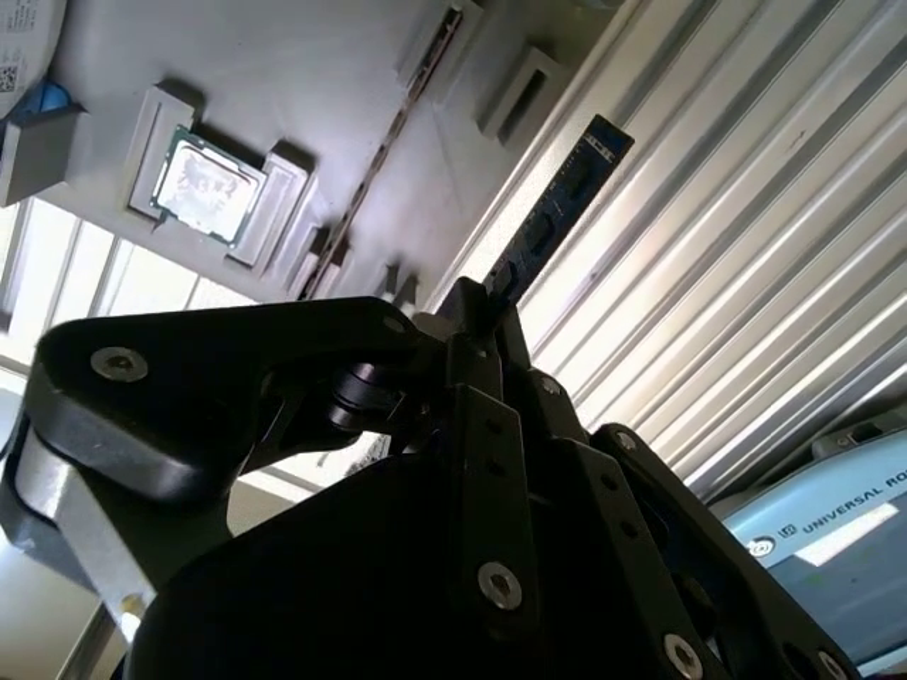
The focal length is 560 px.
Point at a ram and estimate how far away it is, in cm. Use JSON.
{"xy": [560, 213], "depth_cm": 12.6}
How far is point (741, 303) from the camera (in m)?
0.280
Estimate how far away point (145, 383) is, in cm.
7.2
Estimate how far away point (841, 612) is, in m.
0.366
